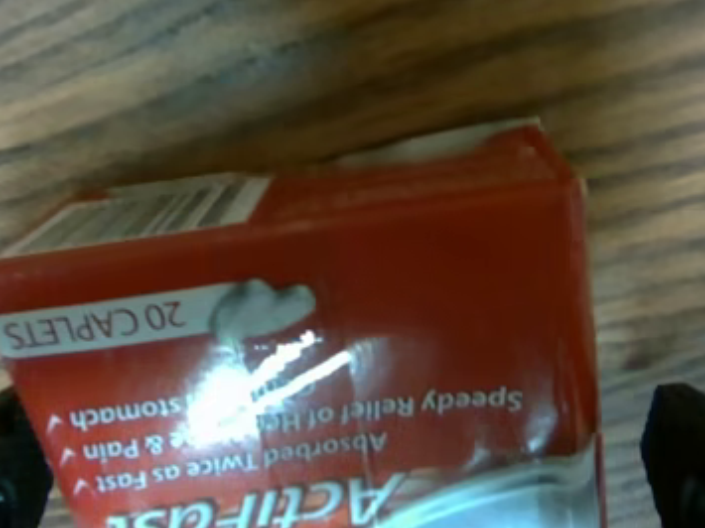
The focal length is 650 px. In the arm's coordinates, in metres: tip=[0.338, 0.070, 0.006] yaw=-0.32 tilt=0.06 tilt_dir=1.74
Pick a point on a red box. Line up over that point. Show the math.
Red box: at (296, 342)
Where the gripper would land: (340, 420)
Offset right in the image ≈ -0.005 m
Offset up in the image ≈ 0.024 m
Image right, in the arm's axes = (cos(yaw), sin(yaw)) = (cos(-0.32), sin(-0.32)) = (0.949, -0.315)
Image up, in the arm's axes = (-sin(yaw), cos(yaw)) = (0.315, 0.949)
Move = offset right * image right + offset up * image up = -0.005 * (0.949, -0.315) + 0.024 * (0.315, 0.949) = (0.003, 0.024) m
Goal = tip + move = (0.338, 0.070) + (0.003, 0.024) = (0.341, 0.094) m
Distance to move = sqrt(0.003^2 + 0.024^2) = 0.024 m
Lined up before moving (within 0.02 m)? 0.024 >= 0.02, so no
